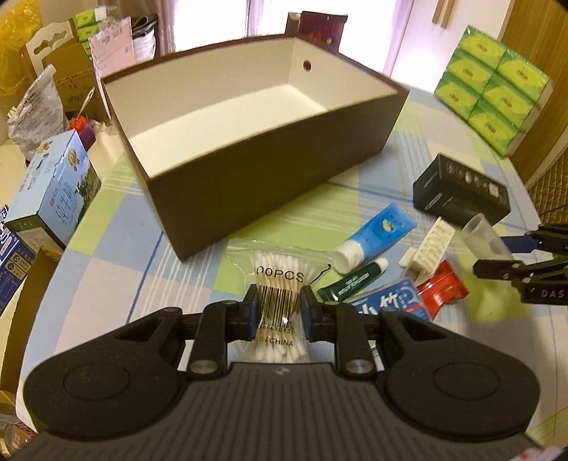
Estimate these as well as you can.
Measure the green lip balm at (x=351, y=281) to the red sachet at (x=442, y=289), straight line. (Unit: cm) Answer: 10 cm.
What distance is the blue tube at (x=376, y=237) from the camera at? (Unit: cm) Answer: 27 cm.
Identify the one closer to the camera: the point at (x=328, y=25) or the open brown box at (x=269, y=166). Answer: The open brown box at (x=269, y=166).
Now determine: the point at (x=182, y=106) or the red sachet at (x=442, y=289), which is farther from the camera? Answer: The point at (x=182, y=106).
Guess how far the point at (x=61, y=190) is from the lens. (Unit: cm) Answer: 42 cm.
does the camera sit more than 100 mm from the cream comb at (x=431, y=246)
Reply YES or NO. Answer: YES.
